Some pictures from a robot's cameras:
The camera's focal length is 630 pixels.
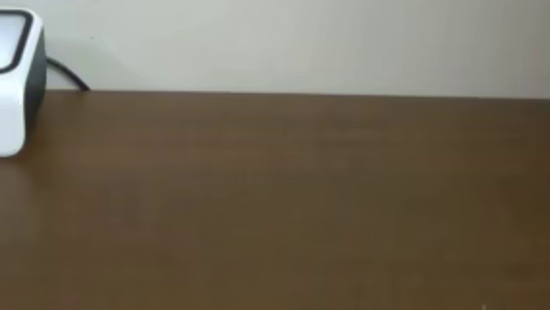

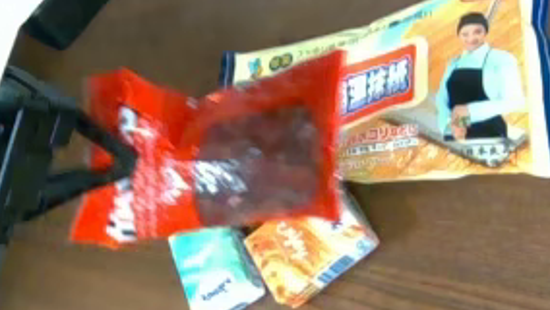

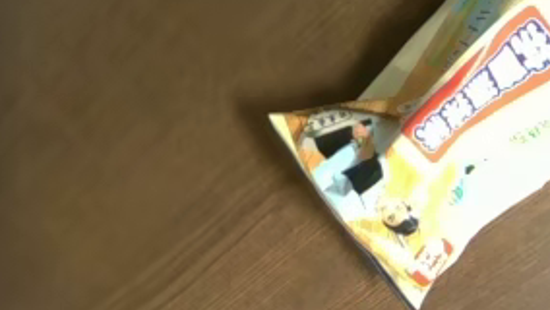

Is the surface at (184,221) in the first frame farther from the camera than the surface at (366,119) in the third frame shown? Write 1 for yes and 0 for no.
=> 1
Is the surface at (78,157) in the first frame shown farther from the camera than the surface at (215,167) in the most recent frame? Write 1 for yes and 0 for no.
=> 1
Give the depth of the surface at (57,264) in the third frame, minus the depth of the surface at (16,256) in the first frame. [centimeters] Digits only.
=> 7.1
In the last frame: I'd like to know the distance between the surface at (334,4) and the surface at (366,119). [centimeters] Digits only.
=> 8.4
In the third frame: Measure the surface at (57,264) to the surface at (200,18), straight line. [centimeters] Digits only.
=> 20.7
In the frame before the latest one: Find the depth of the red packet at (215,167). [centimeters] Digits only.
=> 32.0
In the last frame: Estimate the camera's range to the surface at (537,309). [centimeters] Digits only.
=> 39.3
